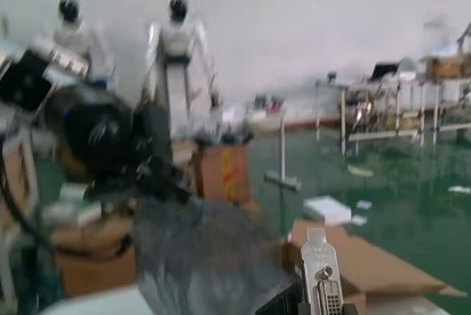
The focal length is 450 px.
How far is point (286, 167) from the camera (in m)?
4.028
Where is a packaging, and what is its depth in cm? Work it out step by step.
Pixel: (221, 165)
Edges: (194, 176), (248, 173)
Size in pixels = sqrt((248 - 194)^2 + (176 - 173)^2) = 54 px
Physical size: about 25.7 cm
Distance from the camera = focal length * physical size / size in pixels = 450 * 25.7 / 54 = 214.2 cm
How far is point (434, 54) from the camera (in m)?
4.678
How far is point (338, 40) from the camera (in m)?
5.191
